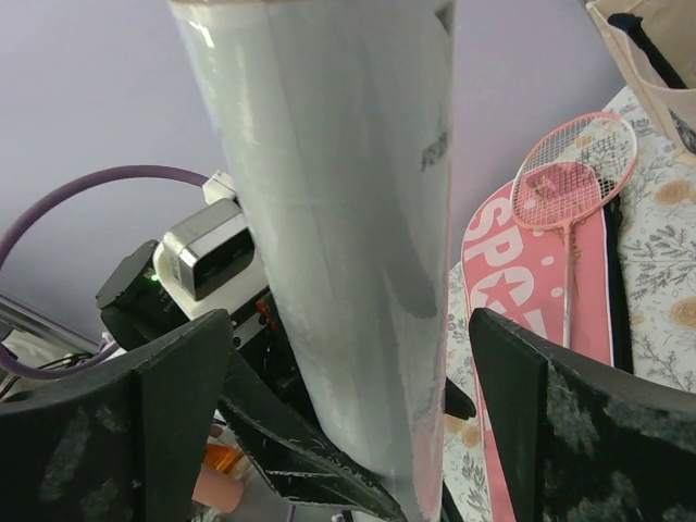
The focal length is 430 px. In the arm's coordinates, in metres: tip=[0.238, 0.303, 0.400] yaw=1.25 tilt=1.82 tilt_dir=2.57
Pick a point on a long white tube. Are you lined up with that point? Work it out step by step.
Long white tube: pixel (327, 91)
Spot straight below the gripper: (412, 371)
Gap right in the image: about 0.054 m (measured in the arm's xy plane; from this camera angle, the point appears left of the landing spot)
Gap up in the image: about -0.029 m (measured in the arm's xy plane; from this camera angle, the point appears above the landing spot)
Image right, in the arm's axes = (cos(yaw), sin(yaw)) = (cos(1.25), sin(1.25)) = (0.315, 0.949)
Image up, in the arm's axes = (-sin(yaw), cos(yaw)) = (-0.949, 0.315)
Move = gap right * image right + gap up * image up = 0.054 * (0.315, 0.949) + (-0.029) * (-0.949, 0.315) = (0.045, 0.042) m
Goal = tip + move = (0.238, 0.303) + (0.045, 0.042) = (0.283, 0.345) m
Distance to move = sqrt(0.045^2 + 0.042^2) = 0.062 m
Lined up (within 0.02 m)? 0.062 >= 0.02, so no
